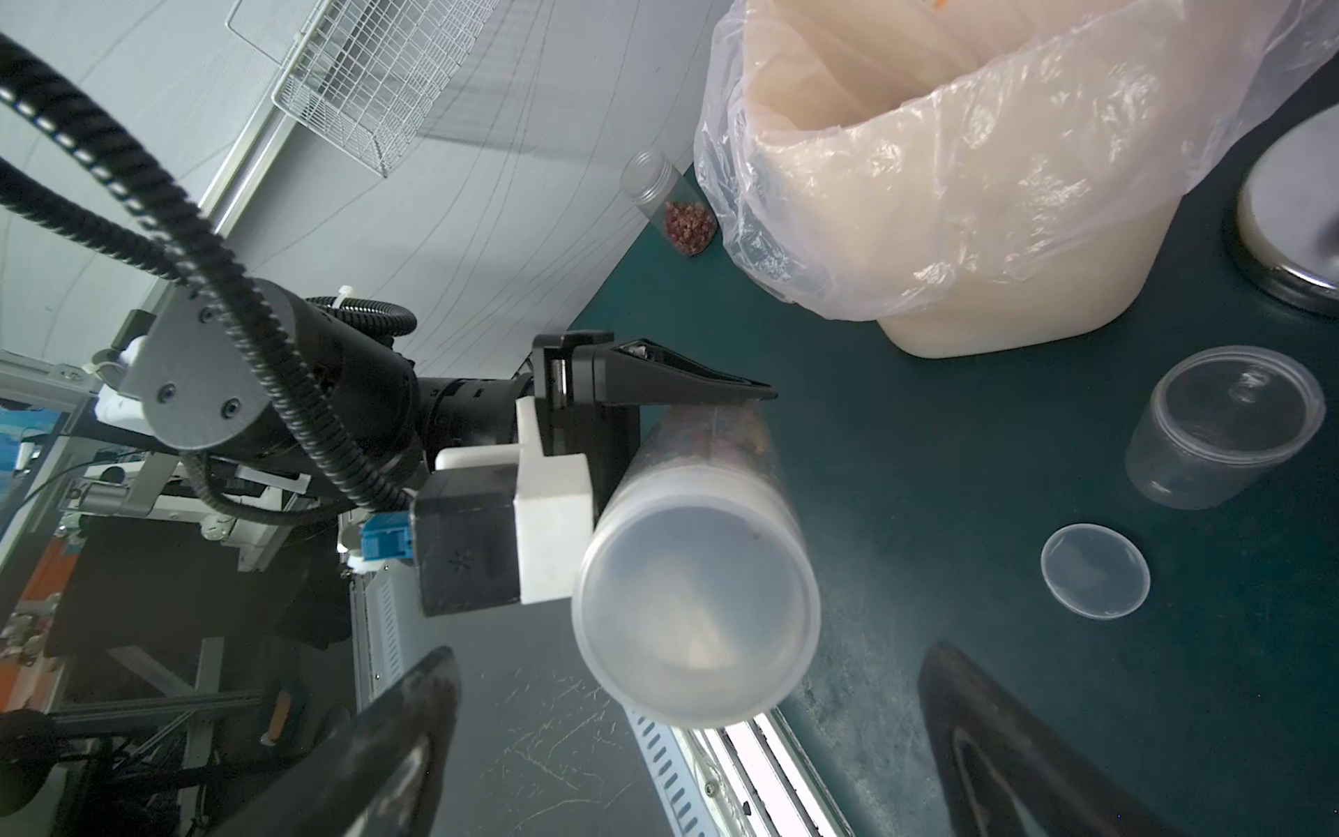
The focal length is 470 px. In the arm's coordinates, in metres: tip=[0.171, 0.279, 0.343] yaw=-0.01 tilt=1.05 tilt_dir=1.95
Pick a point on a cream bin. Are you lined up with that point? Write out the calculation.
Cream bin: at (1015, 218)
Spot straight below the gripper: (708, 674)
Error right in the picture ~ 0.094 m
Error up in the picture ~ 0.163 m
Picture right, in the arm's axes = (cos(yaw), sin(yaw)) = (cos(-0.01), sin(-0.01)) = (1.000, -0.010)
Picture up, in the arm's axes = (-sin(yaw), cos(yaw)) = (0.010, 1.000)
Move = error right * picture right + error up * picture up = 0.094 * (1.000, -0.010) + 0.163 * (0.010, 1.000) = (0.096, 0.162) m
New position = tip + move = (0.171, 0.279) + (0.096, 0.162) = (0.267, 0.441) m
Distance to move = sqrt(0.096**2 + 0.162**2) = 0.188 m
Lined up (within 0.02 m)? 0.188 >= 0.02, so no
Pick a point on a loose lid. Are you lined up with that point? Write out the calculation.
Loose lid: at (1095, 572)
Spot straight below the gripper: (708, 674)
Error right in the picture ~ 0.106 m
Error up in the picture ~ 0.056 m
Picture right, in the arm's axes = (cos(yaw), sin(yaw)) = (cos(-0.01), sin(-0.01)) = (1.000, -0.010)
Picture up, in the arm's axes = (-sin(yaw), cos(yaw)) = (0.010, 1.000)
Move = error right * picture right + error up * picture up = 0.106 * (1.000, -0.010) + 0.056 * (0.010, 1.000) = (0.107, 0.055) m
New position = tip + move = (0.171, 0.279) + (0.107, 0.055) = (0.278, 0.334) m
Distance to move = sqrt(0.107**2 + 0.055**2) = 0.120 m
Lined up (within 0.02 m)? 0.120 >= 0.02, so no
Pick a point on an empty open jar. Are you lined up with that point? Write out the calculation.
Empty open jar: at (1224, 429)
Spot straight below the gripper: (708, 674)
Error right in the picture ~ 0.166 m
Error up in the picture ~ 0.104 m
Picture right, in the arm's axes = (cos(yaw), sin(yaw)) = (cos(-0.01), sin(-0.01)) = (1.000, -0.010)
Picture up, in the arm's axes = (-sin(yaw), cos(yaw)) = (0.010, 1.000)
Move = error right * picture right + error up * picture up = 0.166 * (1.000, -0.010) + 0.104 * (0.010, 1.000) = (0.167, 0.102) m
New position = tip + move = (0.171, 0.279) + (0.167, 0.102) = (0.338, 0.381) m
Distance to move = sqrt(0.167**2 + 0.102**2) = 0.196 m
Lined up (within 0.02 m)? 0.196 >= 0.02, so no
